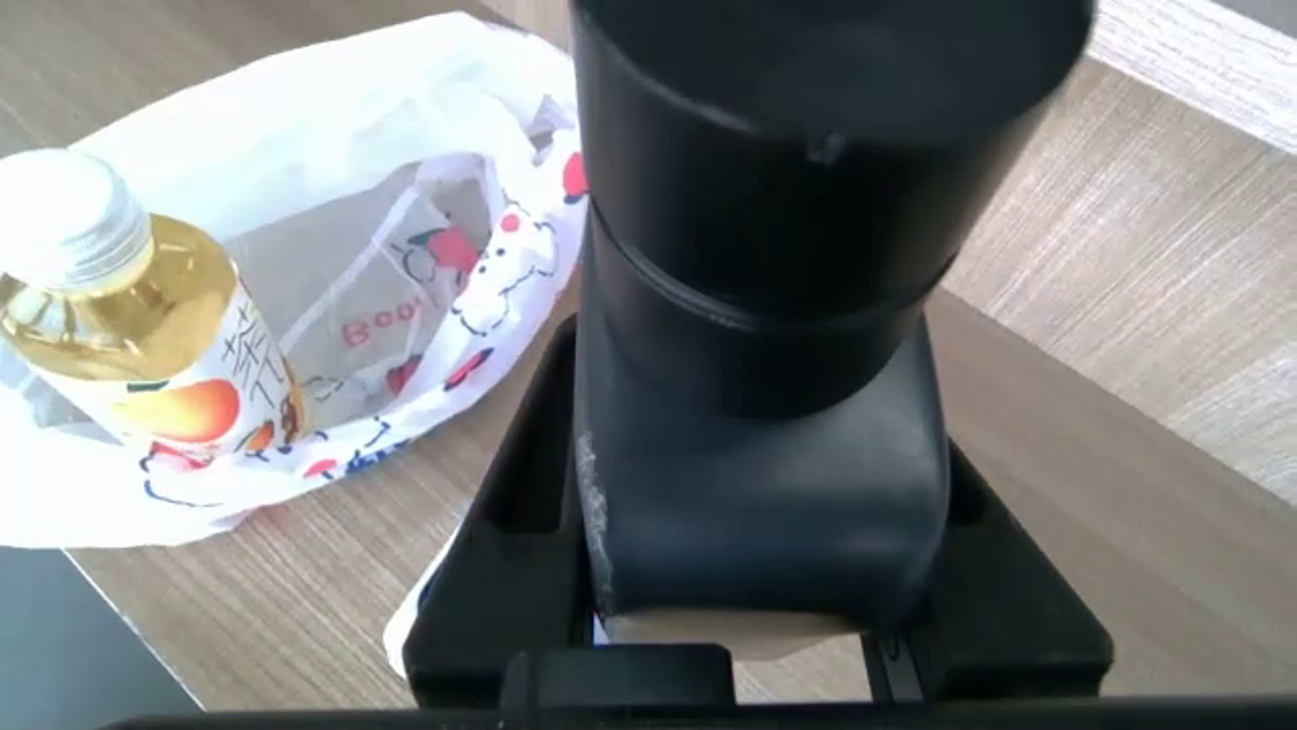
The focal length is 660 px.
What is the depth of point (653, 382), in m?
0.07
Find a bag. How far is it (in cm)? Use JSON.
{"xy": [371, 159], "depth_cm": 39.1}
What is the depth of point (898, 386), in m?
0.07
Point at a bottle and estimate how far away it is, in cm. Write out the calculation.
Pixel: (132, 323)
Opposite edges: (68, 399), (202, 231)
Size in the image = √((202 − 68)² + (399 − 231)²) = 215 px
True size ≈ 7.4 cm
Depth = focal length × true size / size in the image = 660 × 7.4 / 215 = 22.7 cm
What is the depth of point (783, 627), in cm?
8.1
